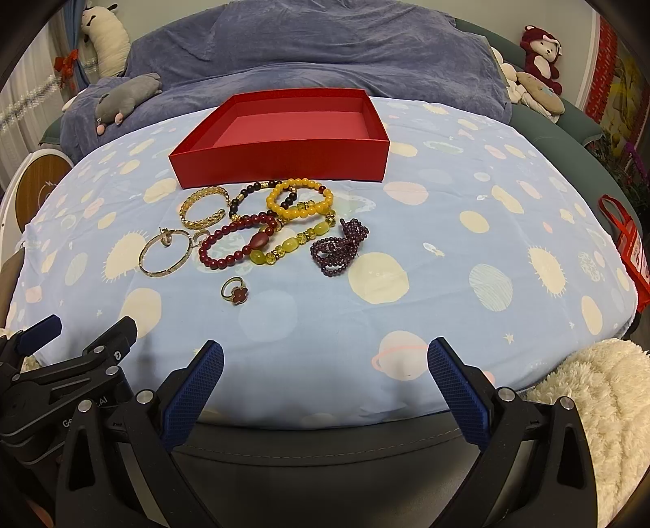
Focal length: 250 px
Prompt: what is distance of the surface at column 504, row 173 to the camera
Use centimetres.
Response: 29.9 centimetres

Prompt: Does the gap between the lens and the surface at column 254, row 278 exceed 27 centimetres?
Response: no

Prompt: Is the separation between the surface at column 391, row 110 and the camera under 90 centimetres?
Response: yes

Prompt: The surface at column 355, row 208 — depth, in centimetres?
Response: 23.3 centimetres

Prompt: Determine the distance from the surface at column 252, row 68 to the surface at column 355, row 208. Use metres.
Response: 1.268 metres

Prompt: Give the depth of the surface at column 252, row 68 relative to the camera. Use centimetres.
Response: 92.3 centimetres

